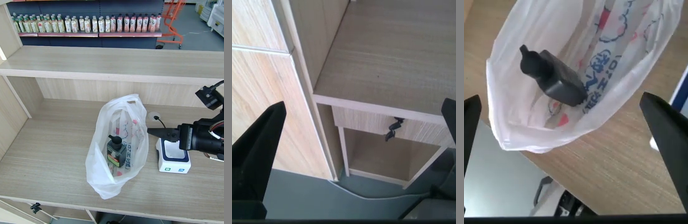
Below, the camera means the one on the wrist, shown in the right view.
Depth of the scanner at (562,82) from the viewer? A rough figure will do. 271 millimeters.
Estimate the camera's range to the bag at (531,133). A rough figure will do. 301 millimeters.
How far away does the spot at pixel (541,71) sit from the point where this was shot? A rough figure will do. 252 millimeters.
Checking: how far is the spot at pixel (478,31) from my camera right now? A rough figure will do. 516 millimeters.
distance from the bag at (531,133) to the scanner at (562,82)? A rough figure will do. 92 millimeters.
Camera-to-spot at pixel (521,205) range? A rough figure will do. 1269 millimeters.
